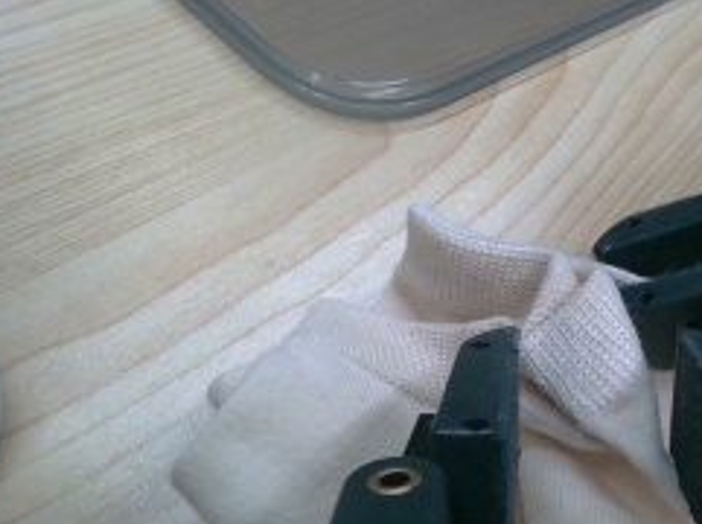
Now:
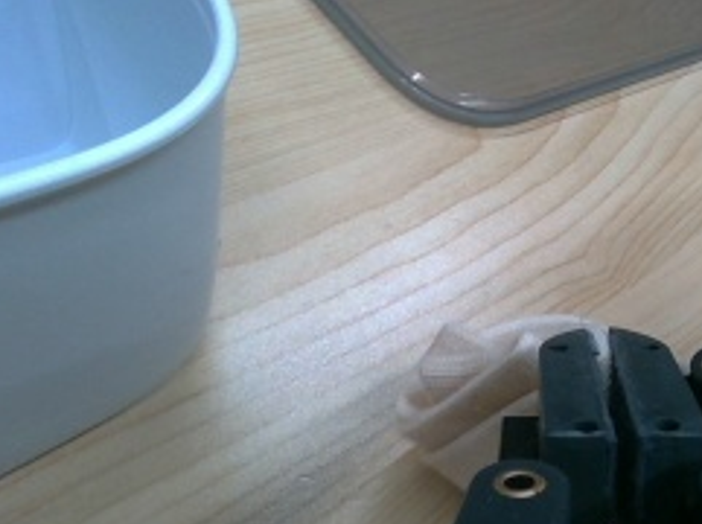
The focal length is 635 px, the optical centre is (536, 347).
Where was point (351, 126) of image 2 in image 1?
[221, 143]
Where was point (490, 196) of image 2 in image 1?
[403, 205]
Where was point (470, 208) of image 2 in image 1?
[376, 224]
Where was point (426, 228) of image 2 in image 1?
[319, 259]
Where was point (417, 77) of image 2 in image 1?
[303, 71]
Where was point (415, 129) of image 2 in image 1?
[304, 135]
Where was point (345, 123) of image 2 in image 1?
[213, 141]
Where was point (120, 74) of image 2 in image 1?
out of view
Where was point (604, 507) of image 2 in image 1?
on the gripper
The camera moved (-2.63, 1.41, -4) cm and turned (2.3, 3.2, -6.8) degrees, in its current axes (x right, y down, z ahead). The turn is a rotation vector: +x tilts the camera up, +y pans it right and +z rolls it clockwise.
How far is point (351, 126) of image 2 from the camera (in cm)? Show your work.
In image 1: (221, 143)
Lens distortion: small
Corrected for the turn = (221, 143) rotated by (-2.3, -3.2, 6.8) degrees = (206, 127)
Disparity in x = 206 - 351 = -145 px
Pixels from centre = 206 - 536 = -330 px
Depth = (focal length * move right - pixels from centre * move ahead) / disparity = (635 * (-2.63) - (-330) * (-4)) / (-145) = (-1670.05 - 1320) / (-145) = -2990.05 / (-145) = 20.6 cm
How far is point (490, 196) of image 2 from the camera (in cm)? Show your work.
In image 1: (403, 205)
Lens distortion: small
Corrected for the turn = (403, 205) rotated by (-2.3, -3.2, 6.8) degrees = (383, 213)
Disparity in x = 383 - 490 = -107 px
Pixels from centre = 383 - 536 = -153 px
Depth = (focal length * move right - pixels from centre * move ahead) / disparity = (635 * (-2.63) - (-153) * (-4)) / (-107) = (-1670.05 - 612) / (-107) = -2282.05 / (-107) = 21.3 cm
